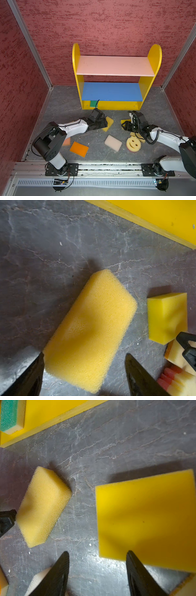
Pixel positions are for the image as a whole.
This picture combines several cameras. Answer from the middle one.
The lateral and vertical move bringing the gripper in line with the coarse yellow sponge near column 90, row 329 is 1 centimetre to the right and 1 centimetre up.
